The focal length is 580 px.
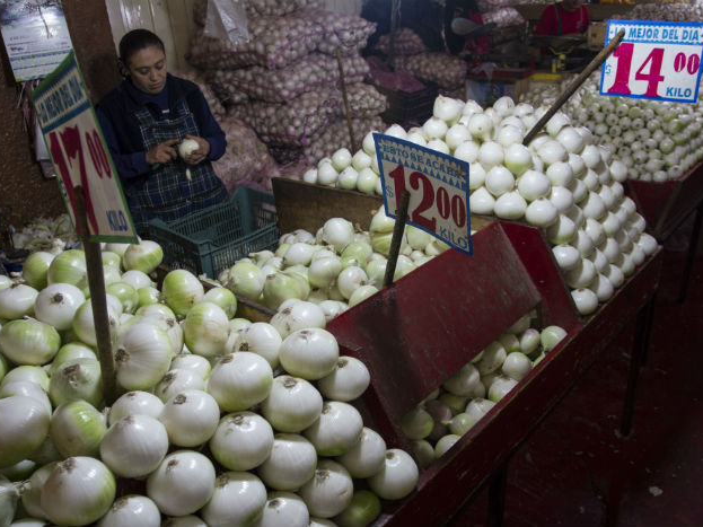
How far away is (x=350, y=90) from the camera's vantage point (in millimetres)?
5314

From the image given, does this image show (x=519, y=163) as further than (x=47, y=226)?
No

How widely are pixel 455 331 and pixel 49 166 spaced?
300cm

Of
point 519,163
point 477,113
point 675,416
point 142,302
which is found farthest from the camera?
point 675,416

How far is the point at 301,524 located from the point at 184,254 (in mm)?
1423

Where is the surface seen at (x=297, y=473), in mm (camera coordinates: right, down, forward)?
(-111, 431, 1188)

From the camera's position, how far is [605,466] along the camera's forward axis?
9.59 feet

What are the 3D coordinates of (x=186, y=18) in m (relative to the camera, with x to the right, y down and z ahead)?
(-1.32, -1.96, 4.66)

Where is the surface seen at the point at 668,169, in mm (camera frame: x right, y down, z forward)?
(2056, -607, 3704)

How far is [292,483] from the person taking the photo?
1.20 meters

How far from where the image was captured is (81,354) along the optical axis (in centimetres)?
136

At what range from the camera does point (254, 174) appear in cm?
461

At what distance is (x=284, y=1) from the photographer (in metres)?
4.89

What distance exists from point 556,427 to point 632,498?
549mm

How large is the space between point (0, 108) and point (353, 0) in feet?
12.8

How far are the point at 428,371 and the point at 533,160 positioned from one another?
1.14m

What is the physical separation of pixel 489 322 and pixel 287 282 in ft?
2.21

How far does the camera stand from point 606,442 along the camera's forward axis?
10.1ft

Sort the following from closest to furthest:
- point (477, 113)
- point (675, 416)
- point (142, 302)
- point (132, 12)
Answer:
point (142, 302) < point (477, 113) < point (675, 416) < point (132, 12)

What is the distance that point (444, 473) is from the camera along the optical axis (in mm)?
1465

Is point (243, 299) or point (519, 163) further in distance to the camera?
point (519, 163)

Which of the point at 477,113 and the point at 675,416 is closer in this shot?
the point at 477,113

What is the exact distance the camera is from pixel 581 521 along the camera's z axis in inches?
103
